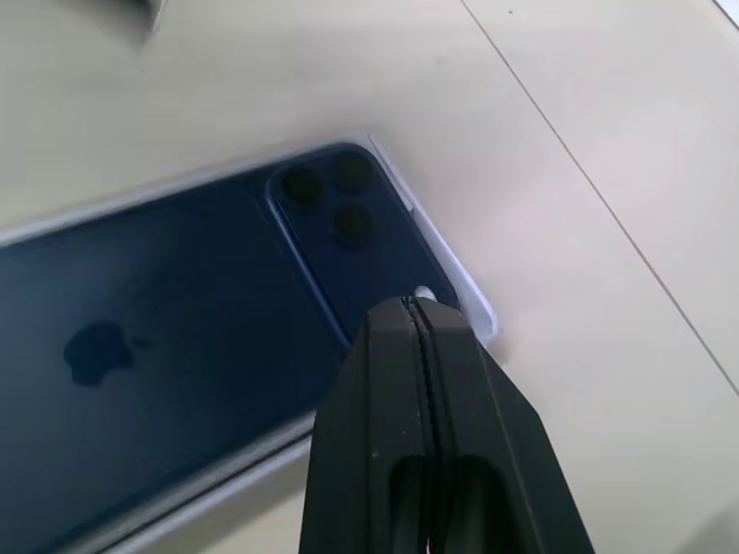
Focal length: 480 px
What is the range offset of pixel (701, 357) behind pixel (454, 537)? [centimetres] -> Close to 16 centimeters.
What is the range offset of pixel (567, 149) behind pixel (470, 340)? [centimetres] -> Close to 19 centimeters.
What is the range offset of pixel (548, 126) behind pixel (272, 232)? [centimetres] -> Close to 9 centimeters.
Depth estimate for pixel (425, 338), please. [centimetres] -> Close to 7 centimeters.
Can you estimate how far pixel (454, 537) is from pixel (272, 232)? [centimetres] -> Around 13 centimeters, point to point.
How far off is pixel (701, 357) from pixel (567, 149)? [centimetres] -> I'd say 12 centimeters.
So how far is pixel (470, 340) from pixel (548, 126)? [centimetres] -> Looks like 23 centimeters.
